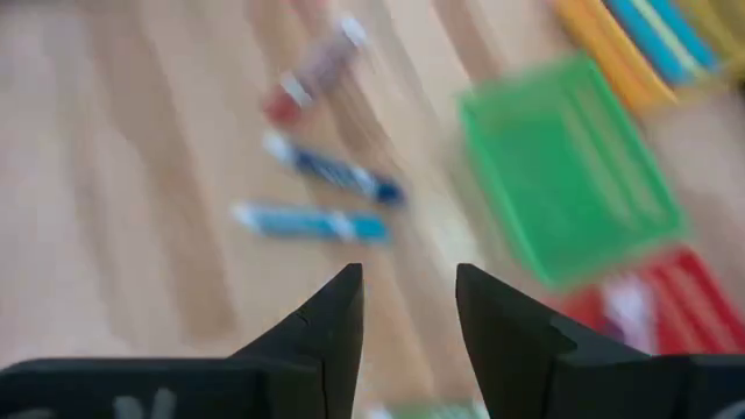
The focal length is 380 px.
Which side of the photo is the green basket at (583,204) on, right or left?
Right.

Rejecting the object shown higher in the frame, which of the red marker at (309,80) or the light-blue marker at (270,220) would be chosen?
The light-blue marker.

